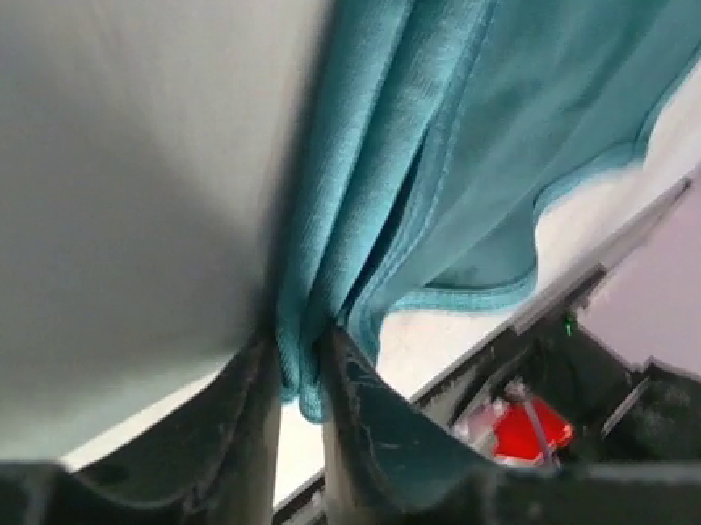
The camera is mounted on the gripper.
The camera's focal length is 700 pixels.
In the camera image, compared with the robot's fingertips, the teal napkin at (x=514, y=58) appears higher.
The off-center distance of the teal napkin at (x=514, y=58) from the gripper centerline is 2 inches to the right.
